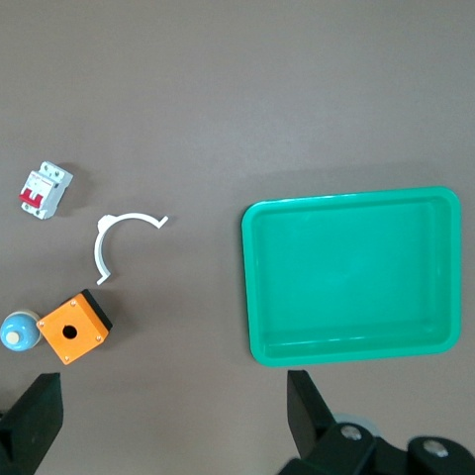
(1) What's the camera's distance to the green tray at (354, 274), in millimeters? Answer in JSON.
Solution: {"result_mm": 615}
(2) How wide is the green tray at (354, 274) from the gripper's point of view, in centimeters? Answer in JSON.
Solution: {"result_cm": 33.4}
